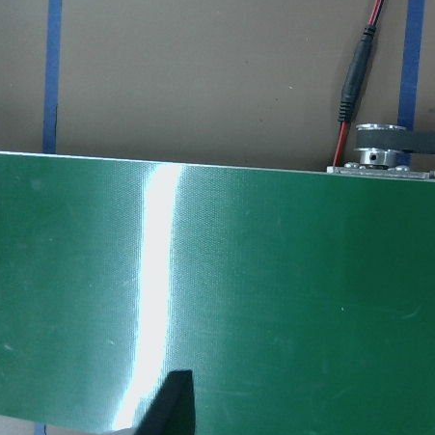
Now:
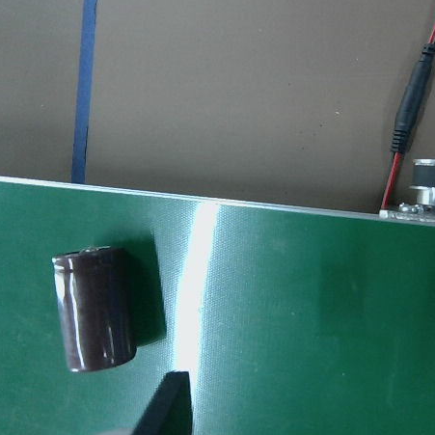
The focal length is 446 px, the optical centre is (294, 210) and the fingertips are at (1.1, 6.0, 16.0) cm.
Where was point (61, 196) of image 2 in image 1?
[26, 163]
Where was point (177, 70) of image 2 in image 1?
[142, 51]
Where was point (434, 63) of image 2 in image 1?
[374, 42]
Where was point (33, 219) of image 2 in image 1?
[3, 186]
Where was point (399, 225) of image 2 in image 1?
[342, 178]
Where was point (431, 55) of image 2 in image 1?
[371, 35]
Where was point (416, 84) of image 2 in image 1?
[358, 61]
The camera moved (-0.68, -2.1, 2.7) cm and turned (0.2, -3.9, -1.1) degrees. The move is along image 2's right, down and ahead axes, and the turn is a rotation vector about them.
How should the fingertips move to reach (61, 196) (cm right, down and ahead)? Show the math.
Match in image 1: (26, 163)
Lens distortion: small
With the camera's turn undone = (26, 163) rotated by (-0.2, 3.9, 1.1) degrees = (67, 162)
Parallax in y = 162 - 196 = -34 px
Pixels from centre = 162 - 210 = -48 px
Depth = (focal length * move down - pixels from centre * move ahead) / parallax = (446 * (-2.1) - (-48) * 2.7) / (-34) = (-936.6 - (-129.6)) / (-34) = -807 / (-34) = 23.7 cm
Right of the camera = (x - centre x) * depth / focal length = (61 - 294) * 23.7 / 446 = -12.4 cm
Down from the camera = (y - centre y) * depth / focal length = (196 - 210) * 23.7 / 446 = -0.7 cm
Offset = (right, down, depth) - fingertips = (-12.4, -0.7, 23.7) - (1.1, 6.0, 16.0) = (-13.5, -6.7, 7.7) cm
Would the fingertips close on that exact spot? no
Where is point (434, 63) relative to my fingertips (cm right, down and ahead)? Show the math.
Match in image 1: (374, 42)
Lens distortion: small
With the camera's turn undone = (374, 42) rotated by (-0.2, 3.9, 1.1) degrees = (409, 43)
Parallax in x = 409 - 434 = -25 px
Pixels from centre = 409 - 294 = 115 px
Depth = (focal length * move right - pixels from centre * move ahead) / parallax = (446 * (-0.68) - 115 * 2.7) / (-25) = (-303.28 - 310.5) / (-25) = -613.78 / (-25) = 24.6 cm
Right of the camera = (x - centre x) * depth / focal length = (434 - 294) * 24.6 / 446 = 7.7 cm
Down from the camera = (y - centre y) * depth / focal length = (63 - 210) * 24.6 / 446 = -8.1 cm
Offset = (right, down, depth) - fingertips = (7.7, -8.1, 24.6) - (1.1, 6.0, 16.0) = (6.6, -14.1, 8.6) cm
Would the fingertips close on that exact spot? no
